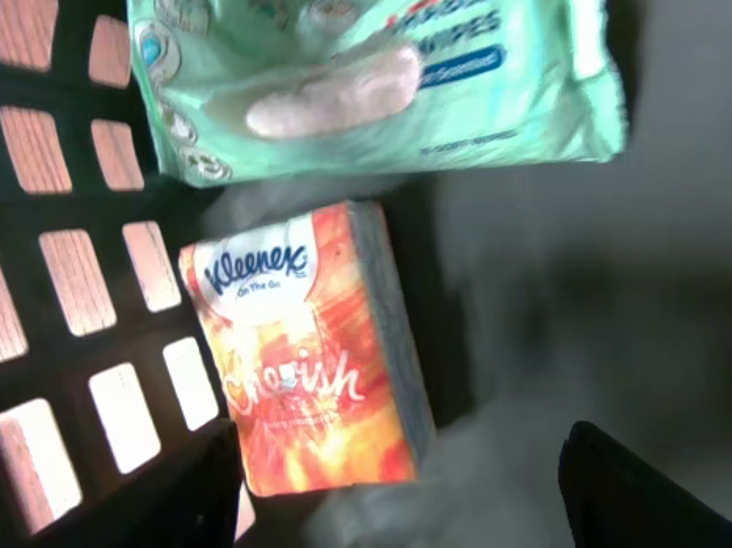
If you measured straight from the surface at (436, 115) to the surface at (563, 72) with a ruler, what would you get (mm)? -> Approximately 28 mm.
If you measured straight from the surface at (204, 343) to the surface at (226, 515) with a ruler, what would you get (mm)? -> Approximately 67 mm.
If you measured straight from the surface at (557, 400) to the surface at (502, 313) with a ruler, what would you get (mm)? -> Approximately 29 mm.
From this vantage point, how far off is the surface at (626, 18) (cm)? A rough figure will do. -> Approximately 12 cm.
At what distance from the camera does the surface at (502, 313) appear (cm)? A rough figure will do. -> Approximately 14 cm.
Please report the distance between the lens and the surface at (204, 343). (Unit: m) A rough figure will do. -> Approximately 0.16 m.
